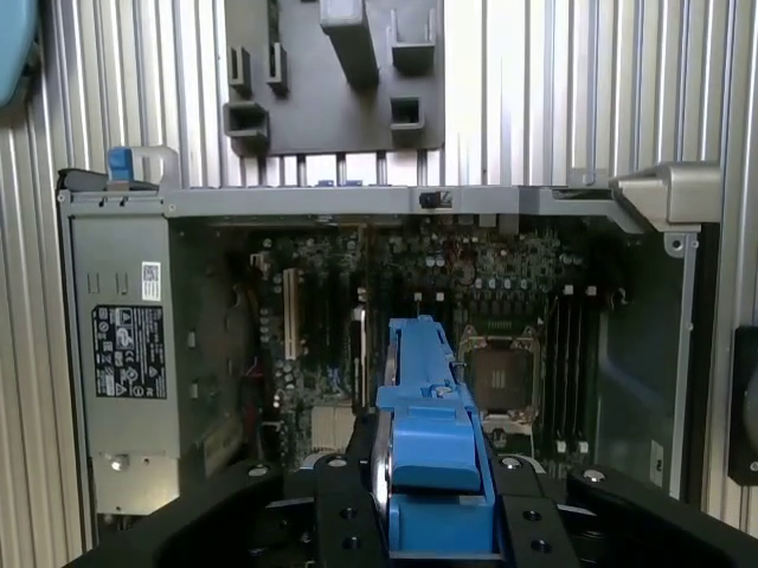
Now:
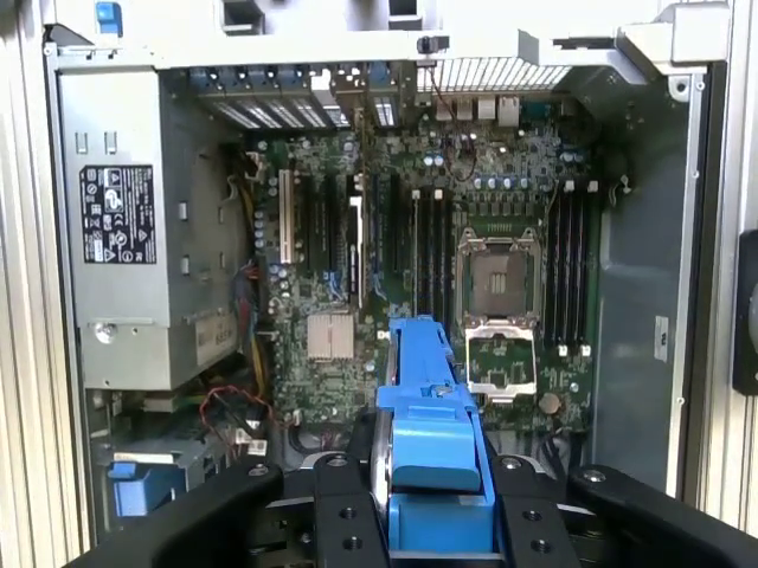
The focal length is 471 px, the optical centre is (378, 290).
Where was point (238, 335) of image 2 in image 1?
[244, 433]
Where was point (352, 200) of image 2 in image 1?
[356, 313]
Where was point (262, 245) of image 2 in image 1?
[267, 340]
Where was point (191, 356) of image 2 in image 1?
[199, 474]
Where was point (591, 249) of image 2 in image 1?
[589, 348]
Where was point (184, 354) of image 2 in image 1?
[193, 478]
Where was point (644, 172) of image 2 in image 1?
[642, 289]
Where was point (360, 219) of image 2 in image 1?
[364, 333]
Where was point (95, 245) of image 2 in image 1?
[106, 380]
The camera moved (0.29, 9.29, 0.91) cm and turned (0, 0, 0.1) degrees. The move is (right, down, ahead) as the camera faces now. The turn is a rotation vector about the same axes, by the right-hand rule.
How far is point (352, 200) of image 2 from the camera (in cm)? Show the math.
Match in image 1: (356, 313)
Lens distortion: small
Without the rotation = (356, 313) rotated by (0, 0, -0.1) degrees = (356, 313)
Shift in y = 313 − 200 = 113 px
Pixels from centre = 313 − 290 = 23 px
Depth = (focal length × move down − pixels from centre × move ahead) / shift = (471 × 9.29 − 23 × 0.91) / 113 = (4375.59 − 20.93) / 113 = 4354.66 / 113 = 38.5 cm
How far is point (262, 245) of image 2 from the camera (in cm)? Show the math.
Match in image 1: (267, 340)
Lens distortion: small
Without the rotation = (267, 340) rotated by (0, 0, -0.1) degrees = (267, 340)
Shift in y = 340 − 245 = 95 px
Pixels from centre = 340 − 290 = 50 px
Depth = (focal length × move down − pixels from centre × move ahead) / shift = (471 × 9.29 − 50 × 0.91) / 95 = (4375.59 − 45.5) / 95 = 4330.09 / 95 = 45.6 cm
